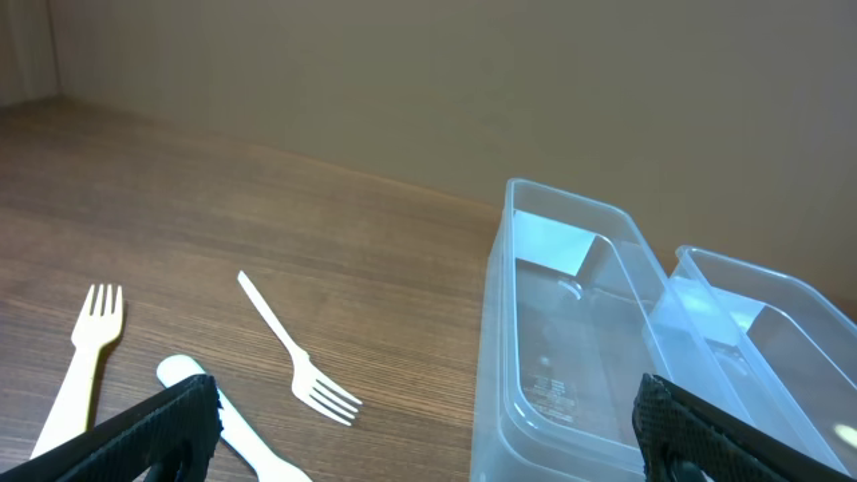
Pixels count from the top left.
### To get my fingers lined up with the white fork handle @ (x=67, y=422), which way and how far do I move sideways (metres)? Roughly is fine. Answer in a sentence.
Relative to the jaws, the side-to-side position of the white fork handle @ (x=67, y=422) is 0.19 m to the left.

### Robot, how far up or down in your own frame do you need to shift to line up with the white fork handle @ (x=67, y=422) (metres)? Roughly is fine. Answer in a sentence.
Aligning the fingers with the white fork handle @ (x=67, y=422), as seen in the wrist camera, takes a vertical move of 0.12 m down.

### How far is the white fork handle @ (x=67, y=422) beyond where the jaws currently end, along the gripper axis (metres)? Roughly is fine. Answer in a sentence.
Depth-wise, along the approach, the white fork handle @ (x=67, y=422) lies in front of the fingers by 0.09 m.

